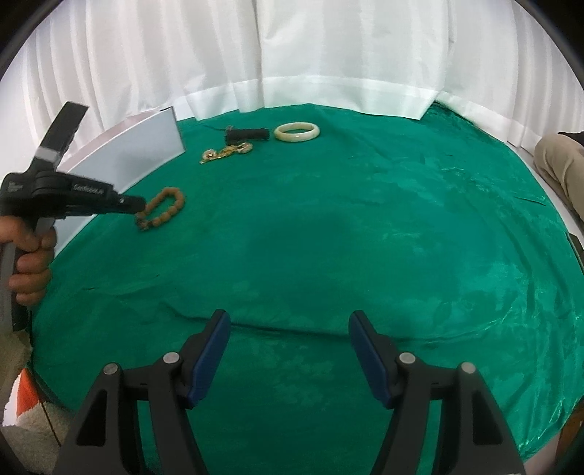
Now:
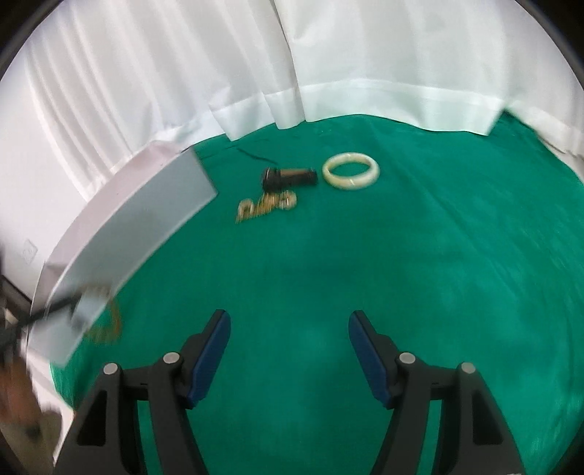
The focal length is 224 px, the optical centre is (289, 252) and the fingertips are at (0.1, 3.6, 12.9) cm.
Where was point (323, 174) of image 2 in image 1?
[275, 133]
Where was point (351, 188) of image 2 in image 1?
[296, 140]
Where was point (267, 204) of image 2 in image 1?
[227, 151]
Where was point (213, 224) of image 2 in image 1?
[180, 167]
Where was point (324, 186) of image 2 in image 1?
[274, 141]
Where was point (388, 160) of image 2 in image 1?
[329, 126]
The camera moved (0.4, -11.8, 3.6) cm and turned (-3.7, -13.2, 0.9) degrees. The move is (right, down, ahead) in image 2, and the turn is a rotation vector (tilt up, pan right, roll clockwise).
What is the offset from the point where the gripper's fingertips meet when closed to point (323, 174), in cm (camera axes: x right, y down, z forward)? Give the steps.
In image 1: (275, 133)
Lens distortion: too large to triangulate
Depth by eye ≈ 28.8 cm
Right of the camera ≈ 4.7 cm
Down from the camera ≈ -10.5 cm
Offset = (right, down, depth) - fingertips = (4.7, -10.5, 28.8) - (0.1, 3.6, 12.9) = (4.6, -14.1, 15.9) cm
Between the fingers? no
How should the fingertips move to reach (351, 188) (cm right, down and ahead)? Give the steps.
In image 1: (296, 140)
Lens distortion: too large to triangulate
Depth by eye ≈ 26.3 cm
Right of the camera ≈ 7.7 cm
Down from the camera ≈ -7.9 cm
Offset = (right, down, depth) - fingertips = (7.7, -7.9, 26.3) - (0.1, 3.6, 12.9) = (7.6, -11.5, 13.4) cm
Between the fingers? no
